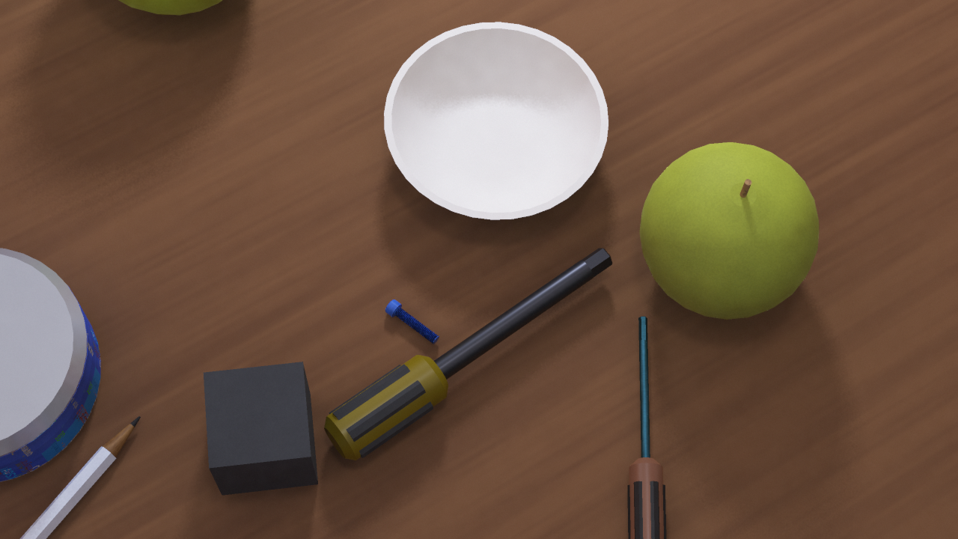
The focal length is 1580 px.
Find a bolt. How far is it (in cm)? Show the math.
Pixel: (410, 320)
Opposite edges: (388, 304), (436, 340)
Span in the image = √((436 - 388)² + (340 - 304)²) = 60 px
Real span ≈ 2.4 cm
Depth = focal length × real span / span in the image = 1580 × 2.4 / 60 = 63.2 cm
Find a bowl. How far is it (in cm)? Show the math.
Pixel: (496, 120)
Opposite edges: (384, 121), (608, 121)
Span in the image = 608 - 384 = 224 px
Real span ≈ 8.9 cm
Depth = focal length × real span / span in the image = 1580 × 8.9 / 224 = 62.8 cm
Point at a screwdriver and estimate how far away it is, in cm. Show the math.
Pixel: (430, 376)
Opposite edges: (333, 444), (607, 253)
Span in the image = √((607 - 333)² + (444 - 253)²) = 334 px
Real span ≈ 13.1 cm
Depth = focal length × real span / span in the image = 1580 × 13.1 / 334 = 62.0 cm
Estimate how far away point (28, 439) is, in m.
0.56
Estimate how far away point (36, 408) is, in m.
0.56
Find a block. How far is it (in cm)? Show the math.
Pixel: (260, 428)
Opposite edges: (207, 434), (312, 423)
Span in the image = √((312 - 207)² + (434 - 423)²) = 106 px
Real span ≈ 3.7 cm
Depth = focal length × real span / span in the image = 1580 × 3.7 / 106 = 55.2 cm
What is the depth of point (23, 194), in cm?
63.8
